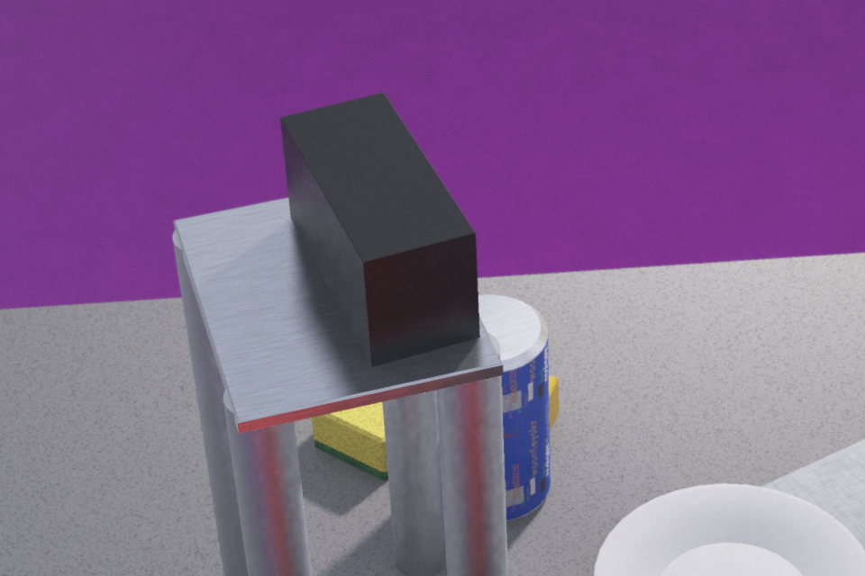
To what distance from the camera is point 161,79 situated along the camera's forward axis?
123.32 inches

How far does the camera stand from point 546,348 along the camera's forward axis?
118.5 cm

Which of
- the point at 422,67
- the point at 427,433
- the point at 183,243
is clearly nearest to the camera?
the point at 183,243

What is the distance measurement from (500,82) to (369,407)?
6.082 ft

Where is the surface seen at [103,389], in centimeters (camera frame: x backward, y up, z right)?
(-134.9, -6.3, -20.6)

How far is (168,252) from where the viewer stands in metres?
2.807

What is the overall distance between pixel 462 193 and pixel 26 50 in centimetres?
75.9

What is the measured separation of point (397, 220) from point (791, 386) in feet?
1.490

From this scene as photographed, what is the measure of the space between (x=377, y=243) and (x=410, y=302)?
0.032 m

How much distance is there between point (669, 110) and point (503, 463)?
205.4cm

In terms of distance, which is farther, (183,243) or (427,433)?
(427,433)

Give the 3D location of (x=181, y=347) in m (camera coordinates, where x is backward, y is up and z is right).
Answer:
(-1.377, -0.038, -0.160)

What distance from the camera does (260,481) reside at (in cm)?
96.2

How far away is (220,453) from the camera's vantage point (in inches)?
43.89

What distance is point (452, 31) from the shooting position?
3198 mm

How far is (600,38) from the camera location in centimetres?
316.6

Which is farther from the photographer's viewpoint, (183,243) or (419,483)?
(419,483)

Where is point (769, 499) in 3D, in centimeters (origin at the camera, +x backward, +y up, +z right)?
(-122.2, -12.0, 19.1)

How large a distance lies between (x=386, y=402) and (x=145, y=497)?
0.208 meters

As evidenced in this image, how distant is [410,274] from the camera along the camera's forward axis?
93.6 centimetres

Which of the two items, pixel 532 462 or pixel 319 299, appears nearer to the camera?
pixel 319 299

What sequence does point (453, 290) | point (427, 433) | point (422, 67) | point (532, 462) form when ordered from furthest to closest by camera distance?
point (422, 67)
point (532, 462)
point (427, 433)
point (453, 290)

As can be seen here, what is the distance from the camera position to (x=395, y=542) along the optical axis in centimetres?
120.3
